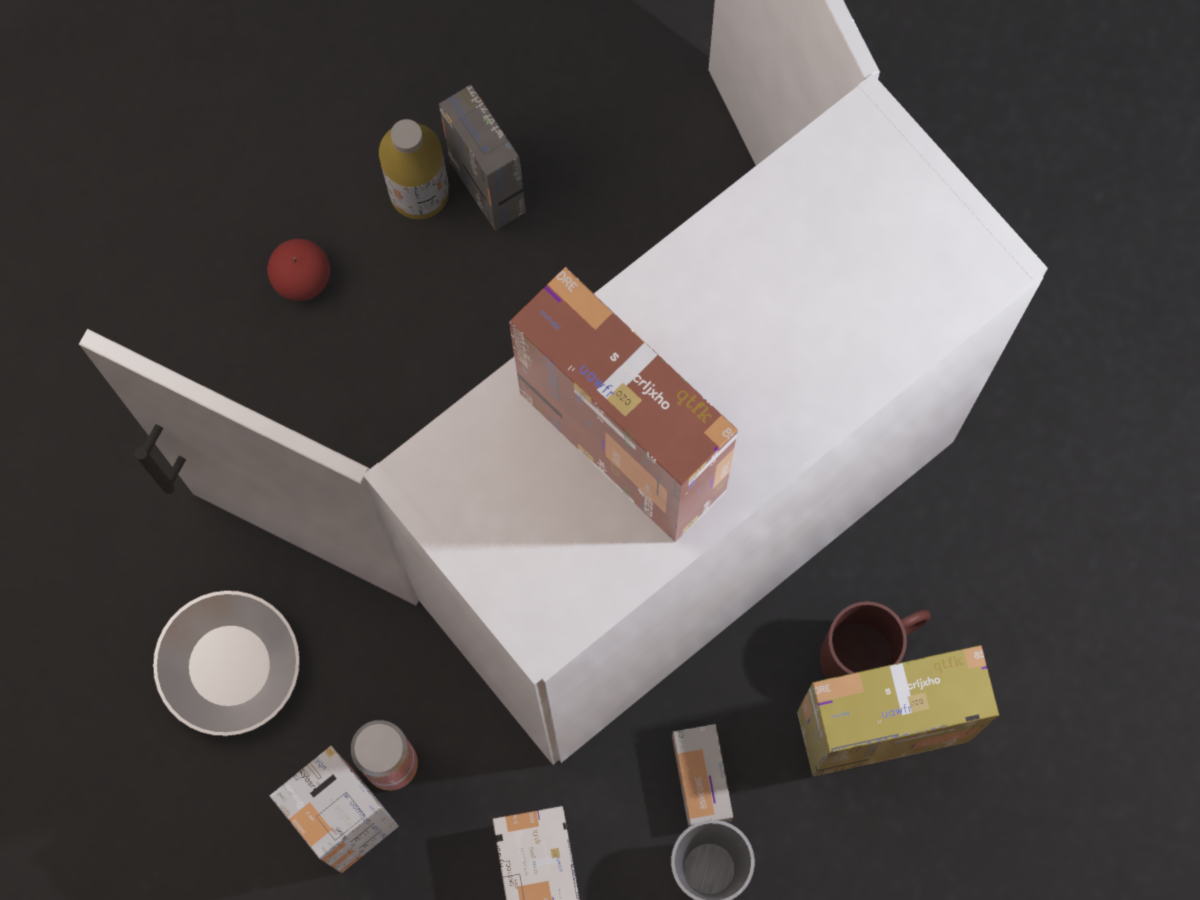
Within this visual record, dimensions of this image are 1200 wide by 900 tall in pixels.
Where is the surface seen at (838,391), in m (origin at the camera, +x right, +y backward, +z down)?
(0.188, -2.020, -0.046)

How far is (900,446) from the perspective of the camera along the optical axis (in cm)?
231.1

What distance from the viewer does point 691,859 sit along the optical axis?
249.3 centimetres

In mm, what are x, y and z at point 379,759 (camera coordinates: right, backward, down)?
(-206, -2387, 289)

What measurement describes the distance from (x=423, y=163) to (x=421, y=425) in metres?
0.269

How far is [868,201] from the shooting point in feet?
6.746

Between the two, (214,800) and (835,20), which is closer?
(835,20)

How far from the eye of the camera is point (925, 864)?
2.494 m

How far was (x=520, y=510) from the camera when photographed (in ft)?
6.562

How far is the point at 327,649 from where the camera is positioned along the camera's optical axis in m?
2.547

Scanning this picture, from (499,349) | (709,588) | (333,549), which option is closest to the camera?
(709,588)

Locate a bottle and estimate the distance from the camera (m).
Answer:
[414,169], 2.523 m

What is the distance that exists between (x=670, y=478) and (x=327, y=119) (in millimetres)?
1002

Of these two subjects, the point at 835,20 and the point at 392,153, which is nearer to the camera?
the point at 835,20

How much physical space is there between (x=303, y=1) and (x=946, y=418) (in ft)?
2.759

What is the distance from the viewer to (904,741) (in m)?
2.364

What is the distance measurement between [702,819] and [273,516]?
0.503 meters

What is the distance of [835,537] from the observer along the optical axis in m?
2.563
